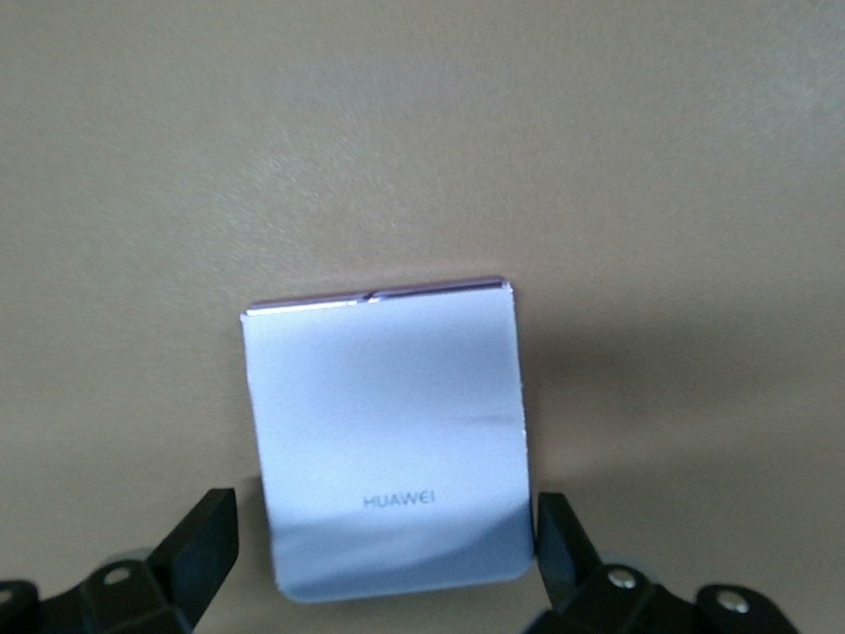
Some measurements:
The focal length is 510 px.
How much is the width of the phone @ column 386, row 437 in cm? Round it. -> 7 centimetres
What's the distance from my viewpoint to the phone @ column 386, row 437 in cm? Round it. -> 14 centimetres
